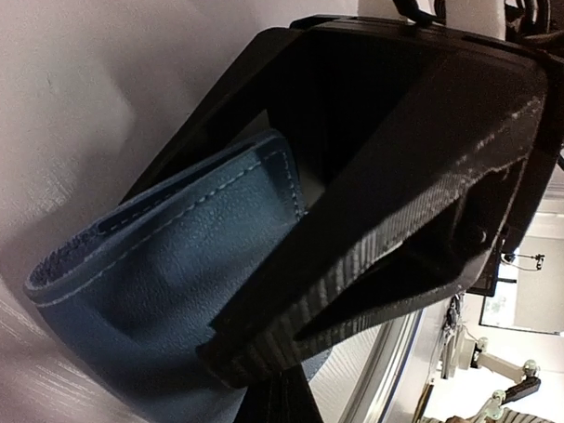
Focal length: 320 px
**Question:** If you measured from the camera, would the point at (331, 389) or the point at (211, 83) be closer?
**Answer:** The point at (211, 83) is closest.

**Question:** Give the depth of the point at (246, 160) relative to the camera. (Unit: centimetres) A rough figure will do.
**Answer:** I'd estimate 8 centimetres.

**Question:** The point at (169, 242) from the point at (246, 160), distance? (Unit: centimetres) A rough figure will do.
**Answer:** roughly 3 centimetres

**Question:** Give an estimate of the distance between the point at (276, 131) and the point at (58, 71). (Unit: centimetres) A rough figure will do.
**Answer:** It's about 6 centimetres.

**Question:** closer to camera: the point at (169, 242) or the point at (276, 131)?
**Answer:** The point at (169, 242) is nearer.

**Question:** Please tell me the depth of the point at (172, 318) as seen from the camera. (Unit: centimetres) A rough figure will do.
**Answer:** I'd say 7 centimetres.

